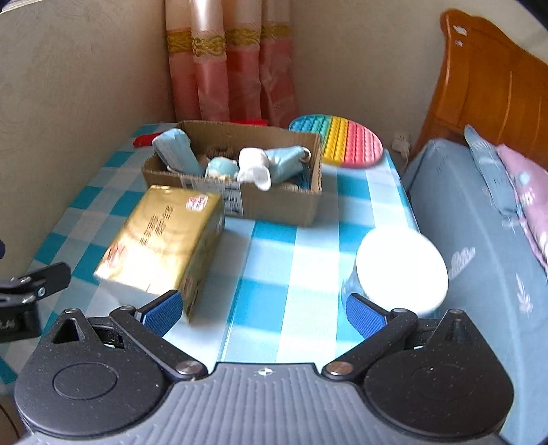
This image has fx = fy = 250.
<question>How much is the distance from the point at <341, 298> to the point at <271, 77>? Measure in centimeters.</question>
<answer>It comes to 73.2 cm.</answer>
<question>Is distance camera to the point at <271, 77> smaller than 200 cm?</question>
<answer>yes</answer>
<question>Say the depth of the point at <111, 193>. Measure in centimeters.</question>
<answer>Estimated at 36.7 cm.</answer>
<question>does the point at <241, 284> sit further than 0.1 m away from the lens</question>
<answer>yes</answer>
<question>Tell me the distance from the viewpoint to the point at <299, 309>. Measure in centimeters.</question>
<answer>Close to 25.8 cm.</answer>
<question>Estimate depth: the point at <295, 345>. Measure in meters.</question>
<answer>Around 0.232 m.</answer>
